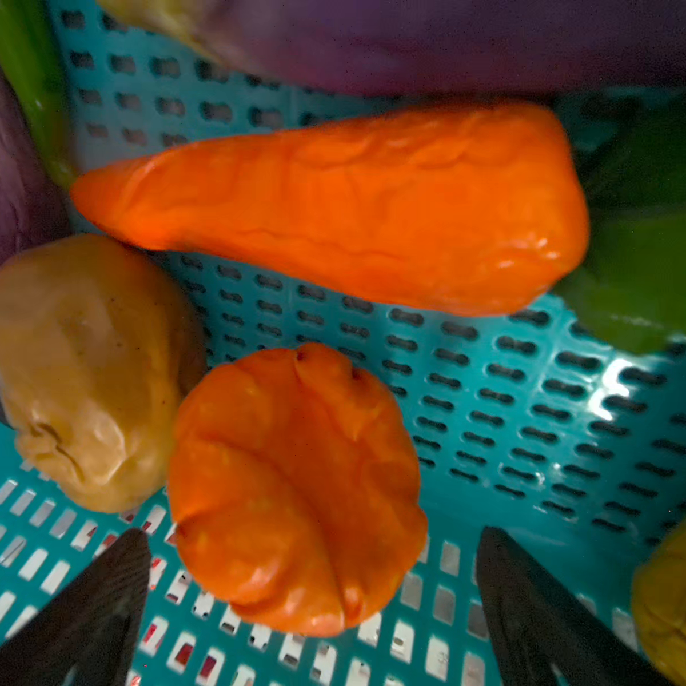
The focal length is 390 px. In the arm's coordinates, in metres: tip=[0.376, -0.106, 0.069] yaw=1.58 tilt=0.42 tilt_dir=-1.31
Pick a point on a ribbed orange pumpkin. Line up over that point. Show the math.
Ribbed orange pumpkin: at (292, 486)
Going straight down, the gripper lands at: (307, 551)
Offset right in the picture ≈ -0.006 m
Offset up in the picture ≈ 0.016 m
Picture right, in the arm's axes = (cos(yaw), sin(yaw)) = (cos(1.58), sin(1.58)) = (-0.009, 1.000)
Picture up, in the arm's axes = (-sin(yaw), cos(yaw)) = (-1.000, -0.009)
Move = offset right × picture right + offset up × picture up = -0.006 × (-0.009, 1.000) + 0.016 × (-1.000, -0.009) = (-0.016, -0.006) m
Goal = tip + move = (0.376, -0.106) + (-0.016, -0.006) = (0.360, -0.112) m
Length of the move = √((-0.016)² + (-0.006)²) = 0.017 m
Lined up before moving (within 0.02 m)? 0.017 < 0.02, so yes
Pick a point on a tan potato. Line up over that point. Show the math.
Tan potato: at (91, 369)
Going straight down, the gripper lands at: (307, 551)
Offset right in the picture ≈ -0.066 m
Offset up in the picture ≈ 0.030 m
Picture right, in the arm's axes = (cos(yaw), sin(yaw)) = (cos(1.58), sin(1.58)) = (-0.009, 1.000)
Picture up, in the arm's axes = (-sin(yaw), cos(yaw)) = (-1.000, -0.009)
Move = offset right × picture right + offset up × picture up = -0.066 × (-0.009, 1.000) + 0.030 × (-1.000, -0.009) = (-0.029, -0.066) m
Goal = tip + move = (0.376, -0.106) + (-0.029, -0.066) = (0.347, -0.172) m
Length of the move = √((-0.029)² + (-0.066)²) = 0.072 m
Lined up before moving (within 0.02 m)? 0.072 ≥ 0.02, so no
